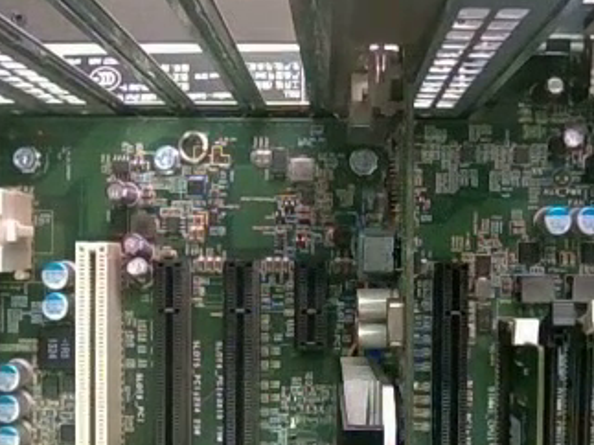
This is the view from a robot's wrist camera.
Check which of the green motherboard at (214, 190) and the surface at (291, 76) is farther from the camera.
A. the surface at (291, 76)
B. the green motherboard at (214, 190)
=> B
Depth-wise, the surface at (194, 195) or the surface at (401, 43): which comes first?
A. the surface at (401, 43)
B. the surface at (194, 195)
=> A
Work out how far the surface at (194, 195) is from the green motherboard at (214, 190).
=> 6 millimeters
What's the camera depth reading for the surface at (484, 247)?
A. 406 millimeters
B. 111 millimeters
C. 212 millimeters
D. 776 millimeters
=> C
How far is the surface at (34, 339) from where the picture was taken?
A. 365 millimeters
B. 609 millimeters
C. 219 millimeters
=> C
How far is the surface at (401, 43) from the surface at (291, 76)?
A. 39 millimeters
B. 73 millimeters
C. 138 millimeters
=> A
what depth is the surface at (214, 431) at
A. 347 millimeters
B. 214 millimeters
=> B
